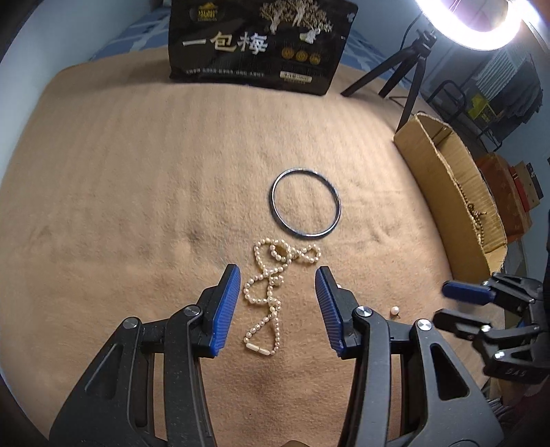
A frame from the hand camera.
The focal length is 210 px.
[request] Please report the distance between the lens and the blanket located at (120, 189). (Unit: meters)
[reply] 0.155
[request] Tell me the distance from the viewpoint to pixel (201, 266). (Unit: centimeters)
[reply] 15.2
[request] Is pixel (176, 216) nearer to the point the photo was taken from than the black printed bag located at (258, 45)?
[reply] yes
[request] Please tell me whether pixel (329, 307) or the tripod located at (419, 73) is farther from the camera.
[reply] tripod located at (419, 73)
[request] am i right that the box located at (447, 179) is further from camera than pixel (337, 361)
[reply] yes
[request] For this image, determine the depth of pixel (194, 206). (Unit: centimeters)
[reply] 16.9
